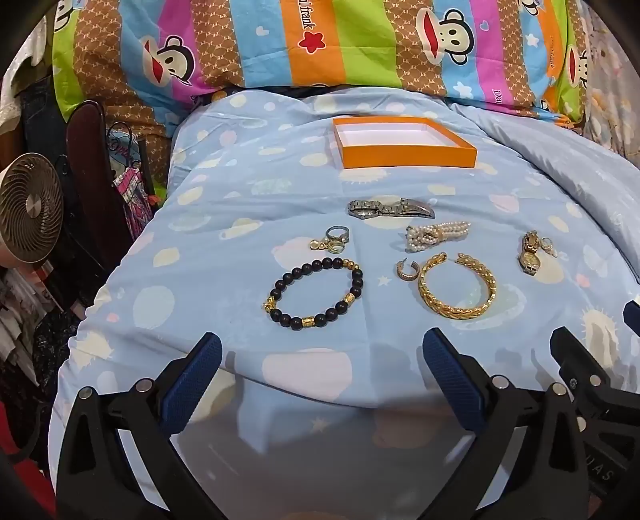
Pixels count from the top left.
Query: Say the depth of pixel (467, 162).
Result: 11.7 in
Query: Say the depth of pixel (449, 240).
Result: 7.5 in
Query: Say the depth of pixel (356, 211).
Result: 9.3 in
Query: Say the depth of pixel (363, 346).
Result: 5.4 in
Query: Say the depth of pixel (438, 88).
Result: 19.9 in
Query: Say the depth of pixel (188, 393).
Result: 2.9 in
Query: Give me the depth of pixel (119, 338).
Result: 6.1 in
